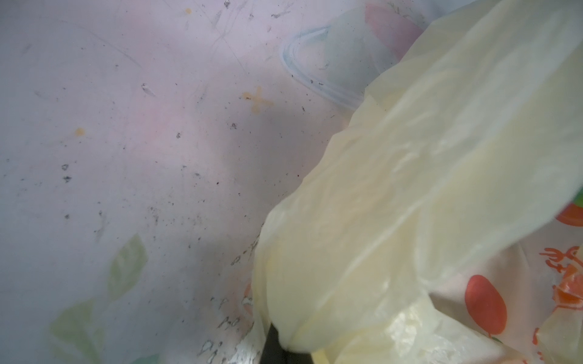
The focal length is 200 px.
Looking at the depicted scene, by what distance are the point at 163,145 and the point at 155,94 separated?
3.5 cm

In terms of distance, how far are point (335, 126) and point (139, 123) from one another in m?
0.15

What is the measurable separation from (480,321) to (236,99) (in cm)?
26.4

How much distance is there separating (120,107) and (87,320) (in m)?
0.11

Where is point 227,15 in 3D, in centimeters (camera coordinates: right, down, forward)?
(-4.8, -13.7, 16.8)

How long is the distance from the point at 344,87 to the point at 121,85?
0.576ft

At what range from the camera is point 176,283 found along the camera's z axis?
12.0cm

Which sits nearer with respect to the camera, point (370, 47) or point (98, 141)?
point (98, 141)

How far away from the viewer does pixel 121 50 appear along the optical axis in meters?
0.14

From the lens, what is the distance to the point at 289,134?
0.16 m

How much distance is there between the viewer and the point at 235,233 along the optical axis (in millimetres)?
136

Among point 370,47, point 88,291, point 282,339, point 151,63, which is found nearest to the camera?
point 282,339

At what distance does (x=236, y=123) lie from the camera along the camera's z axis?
0.496ft

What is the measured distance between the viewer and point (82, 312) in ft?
0.34

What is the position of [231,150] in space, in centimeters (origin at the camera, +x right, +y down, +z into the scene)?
(-3.9, -2.9, 14.6)

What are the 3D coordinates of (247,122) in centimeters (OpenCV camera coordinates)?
(-2.9, -5.0, 15.4)

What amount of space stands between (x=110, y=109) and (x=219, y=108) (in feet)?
0.21

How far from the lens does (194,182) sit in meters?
0.13

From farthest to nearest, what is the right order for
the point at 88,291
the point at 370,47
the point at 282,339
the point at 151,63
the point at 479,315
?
1. the point at 370,47
2. the point at 479,315
3. the point at 151,63
4. the point at 88,291
5. the point at 282,339

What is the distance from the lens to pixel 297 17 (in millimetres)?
193

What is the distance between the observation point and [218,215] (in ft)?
0.44

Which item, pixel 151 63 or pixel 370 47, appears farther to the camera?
pixel 370 47

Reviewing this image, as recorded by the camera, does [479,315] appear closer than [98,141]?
No
